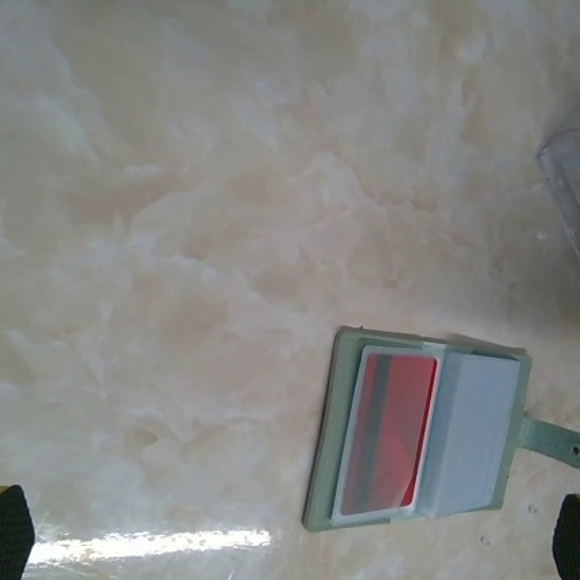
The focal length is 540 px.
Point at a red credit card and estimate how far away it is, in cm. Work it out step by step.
Location: (399, 384)
Opposite edges: (378, 509), (402, 355)
Size in the image = sqrt((402 - 378)^2 + (509 - 355)^2) = 156 px
Physical size: about 8.4 cm
Depth = focal length * physical size / size in the image = 540 * 8.4 / 156 = 29.1 cm
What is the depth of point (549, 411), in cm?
37.8
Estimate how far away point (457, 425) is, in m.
0.310
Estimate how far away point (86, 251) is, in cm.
20.1
